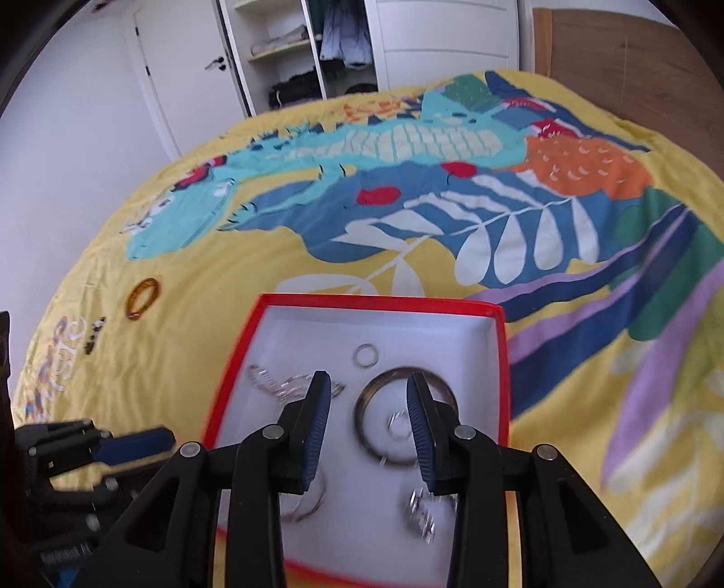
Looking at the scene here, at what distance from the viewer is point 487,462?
63 millimetres

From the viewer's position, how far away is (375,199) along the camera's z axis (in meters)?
0.357

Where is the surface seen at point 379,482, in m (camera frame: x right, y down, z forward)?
(0.008, 0.120, 0.166)

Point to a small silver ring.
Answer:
(365, 354)

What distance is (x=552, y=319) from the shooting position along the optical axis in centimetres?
19.7

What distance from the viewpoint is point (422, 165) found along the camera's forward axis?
1.291 feet

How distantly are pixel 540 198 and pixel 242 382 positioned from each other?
16.11 inches

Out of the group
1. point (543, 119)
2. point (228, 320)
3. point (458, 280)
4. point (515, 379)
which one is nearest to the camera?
point (515, 379)

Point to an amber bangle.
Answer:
(143, 299)

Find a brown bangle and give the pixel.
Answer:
(360, 410)

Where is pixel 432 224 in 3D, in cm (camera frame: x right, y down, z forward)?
(7.0, -9.3, 29.3)

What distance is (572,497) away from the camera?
4.5 centimetres

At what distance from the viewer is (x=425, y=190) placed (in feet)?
1.154

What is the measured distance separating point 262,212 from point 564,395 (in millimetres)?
437

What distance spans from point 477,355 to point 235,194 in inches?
19.34

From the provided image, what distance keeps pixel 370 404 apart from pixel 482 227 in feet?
0.737

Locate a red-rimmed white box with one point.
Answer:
(502, 362)

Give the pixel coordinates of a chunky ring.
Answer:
(421, 511)

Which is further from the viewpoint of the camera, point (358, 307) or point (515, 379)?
point (358, 307)

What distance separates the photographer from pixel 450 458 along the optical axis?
0.232 feet

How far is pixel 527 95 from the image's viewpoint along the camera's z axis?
0.472m

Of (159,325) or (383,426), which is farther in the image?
(159,325)
